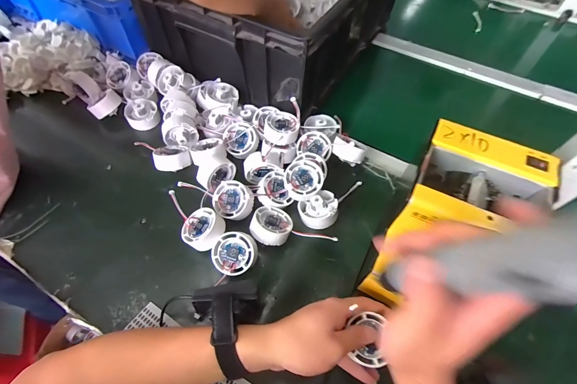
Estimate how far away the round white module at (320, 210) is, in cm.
41.0
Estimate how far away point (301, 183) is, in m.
0.410
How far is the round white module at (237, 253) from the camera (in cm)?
38.2
